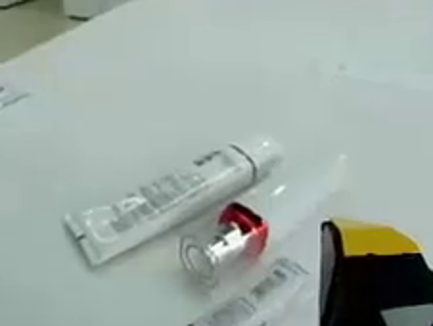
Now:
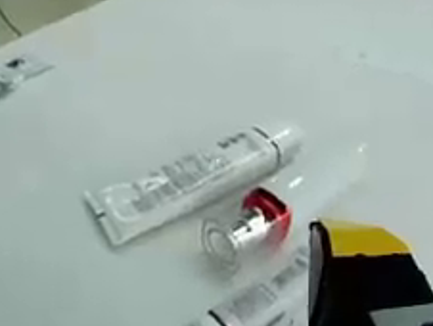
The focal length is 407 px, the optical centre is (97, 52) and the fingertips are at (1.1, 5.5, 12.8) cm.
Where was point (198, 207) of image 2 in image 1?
[175, 225]
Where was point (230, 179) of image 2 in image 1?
[206, 196]
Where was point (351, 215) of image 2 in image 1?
[357, 215]
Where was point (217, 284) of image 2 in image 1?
[196, 299]
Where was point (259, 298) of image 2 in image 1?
[238, 310]
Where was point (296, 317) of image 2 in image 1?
out of view
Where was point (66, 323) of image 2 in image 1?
out of view
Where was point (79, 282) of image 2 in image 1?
[61, 303]
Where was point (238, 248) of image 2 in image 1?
[215, 262]
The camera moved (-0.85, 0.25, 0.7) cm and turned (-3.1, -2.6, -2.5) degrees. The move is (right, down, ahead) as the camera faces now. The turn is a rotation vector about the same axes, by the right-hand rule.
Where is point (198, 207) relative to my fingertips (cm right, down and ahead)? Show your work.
Same point in image 1: (175, 225)
Lens distortion: too large to triangulate
Depth by eye ≈ 29.3 cm
Right of the camera ≈ 7.9 cm
Down from the camera ≈ 12.1 cm
Offset = (right, down, depth) − fingertips = (7.9, 12.1, 29.3) − (1.1, 5.5, 12.8) = (6.8, 6.6, 16.5) cm
Would closing now pinch that exact spot? no
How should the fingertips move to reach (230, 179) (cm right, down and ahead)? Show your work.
Same point in image 1: (206, 196)
Lens distortion: too large to triangulate
Depth by eye ≈ 30.1 cm
Right of the camera ≈ 10.7 cm
Down from the camera ≈ 10.2 cm
Offset = (right, down, depth) − fingertips = (10.7, 10.2, 30.1) − (1.1, 5.5, 12.8) = (9.6, 4.7, 17.3) cm
Would closing now pinch that exact spot? no
